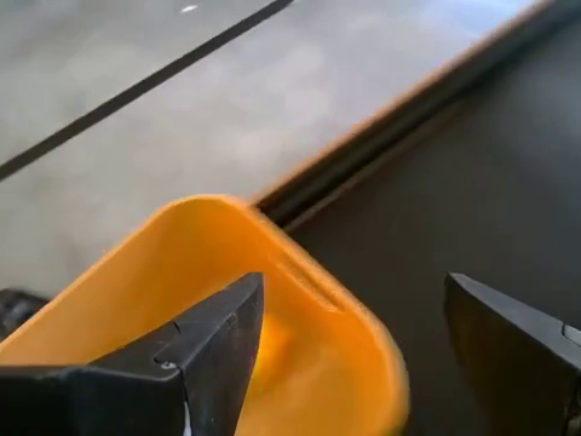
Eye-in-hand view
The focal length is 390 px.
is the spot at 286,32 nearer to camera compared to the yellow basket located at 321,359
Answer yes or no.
no

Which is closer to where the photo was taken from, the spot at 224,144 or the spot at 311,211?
Between the spot at 311,211 and the spot at 224,144, the nearer to the camera turns out to be the spot at 311,211.

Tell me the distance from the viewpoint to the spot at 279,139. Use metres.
Relative to the camera, the spot at 279,139 sits at a depth of 1.29 meters.

